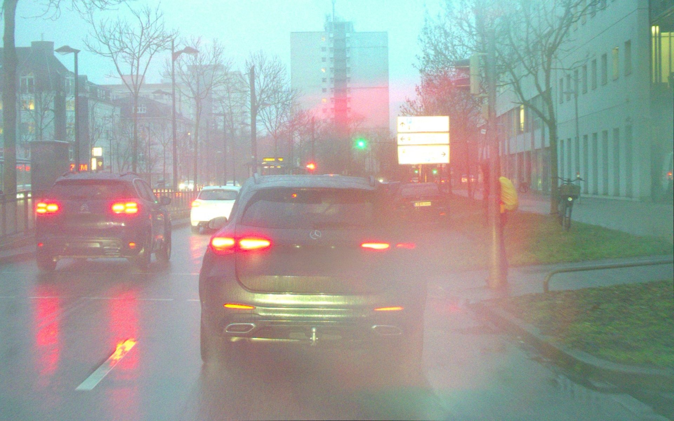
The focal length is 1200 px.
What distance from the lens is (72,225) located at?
62.5ft

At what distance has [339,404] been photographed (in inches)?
350

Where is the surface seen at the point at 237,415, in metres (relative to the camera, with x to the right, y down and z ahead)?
(-0.71, 1.52, 8.79)

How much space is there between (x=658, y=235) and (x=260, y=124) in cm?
1494

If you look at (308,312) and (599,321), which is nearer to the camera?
(308,312)

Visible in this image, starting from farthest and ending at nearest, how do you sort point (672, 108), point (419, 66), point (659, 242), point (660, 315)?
point (419, 66) > point (672, 108) > point (659, 242) > point (660, 315)

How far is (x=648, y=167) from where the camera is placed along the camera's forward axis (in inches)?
1879

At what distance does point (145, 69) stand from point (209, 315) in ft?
106

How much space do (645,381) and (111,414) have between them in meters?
3.98

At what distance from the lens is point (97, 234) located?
62.7 feet

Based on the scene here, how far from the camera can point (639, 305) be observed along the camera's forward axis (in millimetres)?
12721

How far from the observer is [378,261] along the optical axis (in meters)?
9.03

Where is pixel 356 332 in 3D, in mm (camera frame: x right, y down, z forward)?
(164, 932, 8959)

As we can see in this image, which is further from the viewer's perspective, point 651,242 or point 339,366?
point 651,242

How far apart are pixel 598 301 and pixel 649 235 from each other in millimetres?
9247

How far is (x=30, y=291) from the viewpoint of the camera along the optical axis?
19.0 m

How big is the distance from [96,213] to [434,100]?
151 ft

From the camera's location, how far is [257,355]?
8953mm

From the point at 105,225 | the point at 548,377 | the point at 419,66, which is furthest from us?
the point at 419,66

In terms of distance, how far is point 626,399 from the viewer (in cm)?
884

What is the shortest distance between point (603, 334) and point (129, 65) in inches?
1223

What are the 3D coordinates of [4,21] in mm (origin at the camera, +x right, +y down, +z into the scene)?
(-6787, -3778, 24710)

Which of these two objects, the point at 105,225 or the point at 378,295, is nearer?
the point at 378,295
